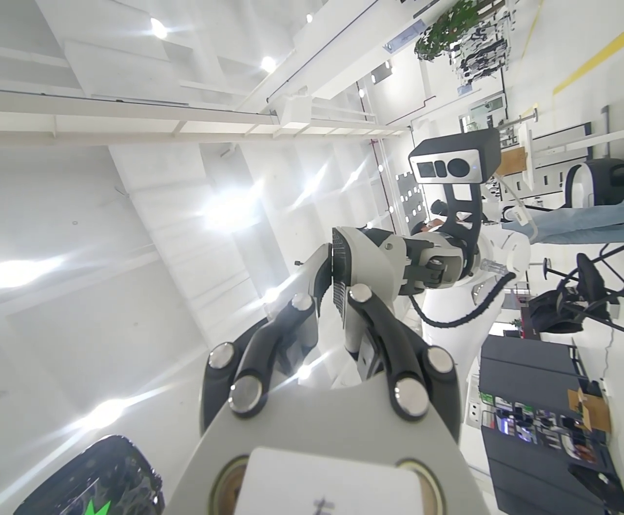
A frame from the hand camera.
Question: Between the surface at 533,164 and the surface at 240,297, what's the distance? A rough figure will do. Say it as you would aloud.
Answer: Five hundred eight centimetres.

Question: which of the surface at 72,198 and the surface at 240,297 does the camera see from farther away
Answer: The surface at 240,297.

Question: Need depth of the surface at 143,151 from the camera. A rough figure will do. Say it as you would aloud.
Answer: Three hundred seventy-seven centimetres.

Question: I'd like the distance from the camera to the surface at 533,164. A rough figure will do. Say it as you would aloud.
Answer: One hundred ninety-seven centimetres.

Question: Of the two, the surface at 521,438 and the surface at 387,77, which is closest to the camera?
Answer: The surface at 521,438.

